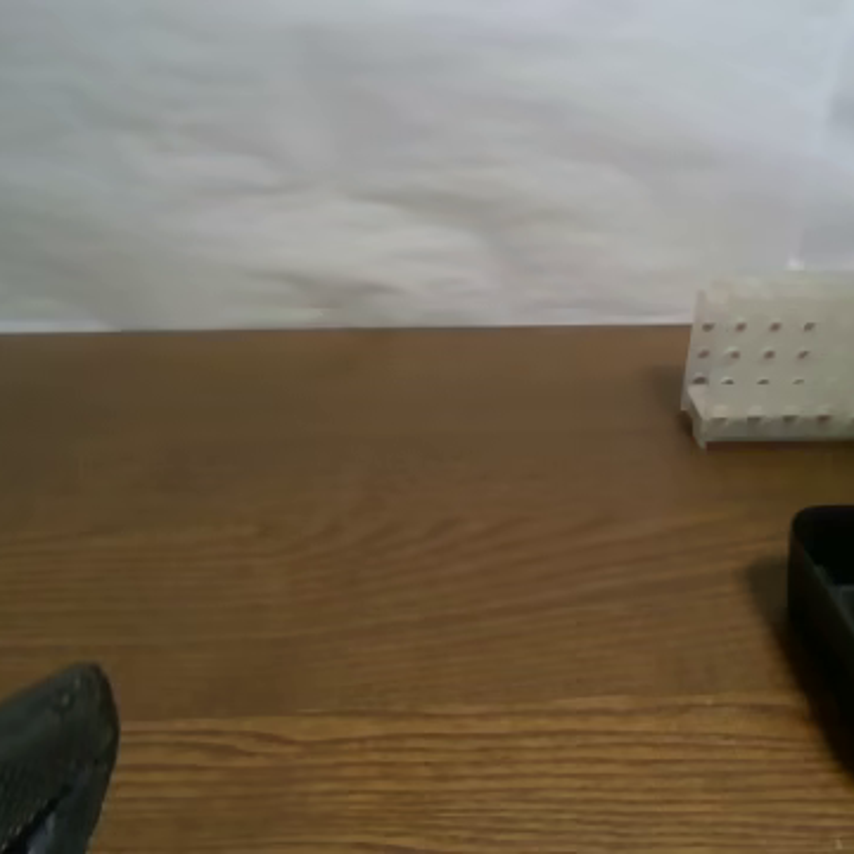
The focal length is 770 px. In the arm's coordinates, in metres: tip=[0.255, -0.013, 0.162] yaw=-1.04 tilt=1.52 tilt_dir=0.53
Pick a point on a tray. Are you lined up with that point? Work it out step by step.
Tray: at (833, 629)
Going straight down, the gripper lands: below the picture
Offset right in the picture ~ 0.137 m
Offset up in the picture ~ 0.166 m
Picture right, in the arm's axes = (cos(yaw), sin(yaw)) = (cos(-1.04), sin(-1.04)) = (0.506, -0.862)
Picture up, in the arm's axes = (-sin(yaw), cos(yaw)) = (0.862, 0.506)
Move = offset right * picture right + offset up * picture up = 0.137 * (0.506, -0.862) + 0.166 * (0.862, 0.506) = (0.212, -0.034) m
Target = tip + move = (0.255, -0.013) + (0.212, -0.034) = (0.467, -0.047) m
Length of the move = sqrt(0.212**2 + (-0.034)**2) = 0.215 m
Lined up (within 0.02 m)? 0.215 >= 0.02, so no
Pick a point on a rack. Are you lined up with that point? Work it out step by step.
Rack: at (845, 357)
Going straight down, the gripper lands: below the picture
Offset right in the picture ~ 0.206 m
Offset up in the picture ~ 0.359 m
Picture right, in the arm's axes = (cos(yaw), sin(yaw)) = (cos(-1.04), sin(-1.04)) = (0.506, -0.862)
Picture up, in the arm's axes = (-sin(yaw), cos(yaw)) = (0.862, 0.506)
Move = offset right * picture right + offset up * picture up = 0.206 * (0.506, -0.862) + 0.359 * (0.862, 0.506) = (0.414, 0.004) m
Target = tip + move = (0.255, -0.013) + (0.414, 0.004) = (0.669, -0.009) m
Length of the move = sqrt(0.414**2 + 0.004**2) = 0.414 m
Lined up (within 0.02 m)? 0.414 >= 0.02, so no
